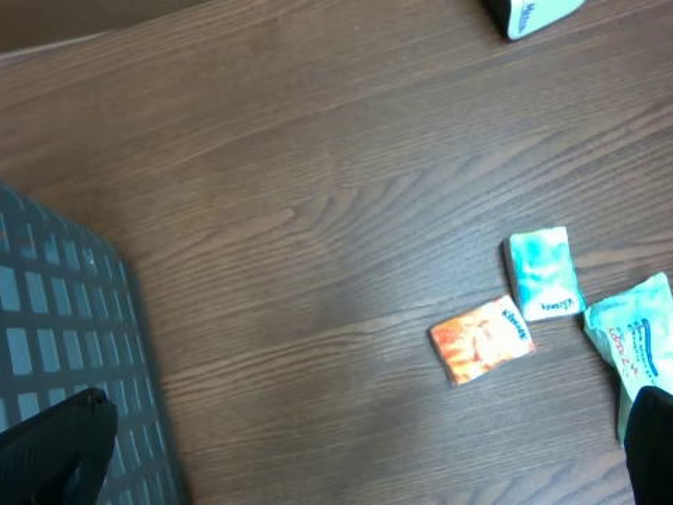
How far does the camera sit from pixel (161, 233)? approximately 461 mm
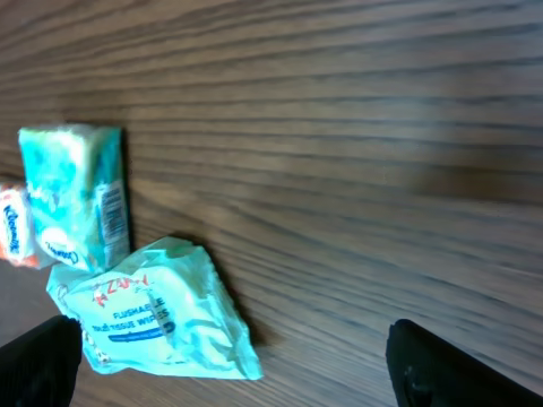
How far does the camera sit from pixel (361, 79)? approximately 131 mm
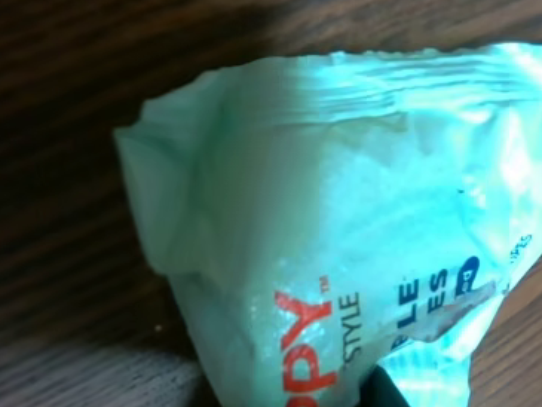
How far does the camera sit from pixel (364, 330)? approximately 73 mm
